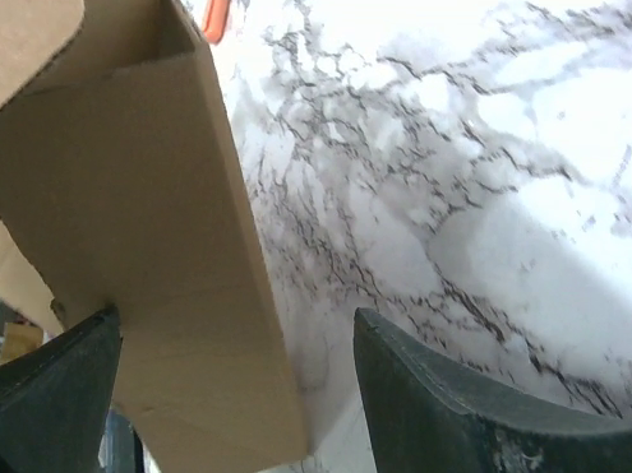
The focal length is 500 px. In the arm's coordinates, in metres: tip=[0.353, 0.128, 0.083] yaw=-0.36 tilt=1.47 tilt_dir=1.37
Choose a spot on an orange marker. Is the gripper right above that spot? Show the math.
Orange marker: at (215, 22)
Spot straight below the gripper: (409, 357)
Offset right in the image: about -0.149 m
Offset up in the image: about 0.355 m
Image right, in the arm's axes = (cos(yaw), sin(yaw)) = (cos(-0.36), sin(-0.36)) = (0.936, -0.352)
Image up, in the arm's axes = (-sin(yaw), cos(yaw)) = (0.352, 0.936)
Move = offset right * image right + offset up * image up = -0.149 * (0.936, -0.352) + 0.355 * (0.352, 0.936) = (-0.015, 0.385) m
Target = tip + move = (0.353, 0.128) + (-0.015, 0.385) = (0.338, 0.513) m
Length of the move = sqrt((-0.015)^2 + 0.385^2) = 0.385 m
Lined up (within 0.02 m)? 0.385 >= 0.02, so no
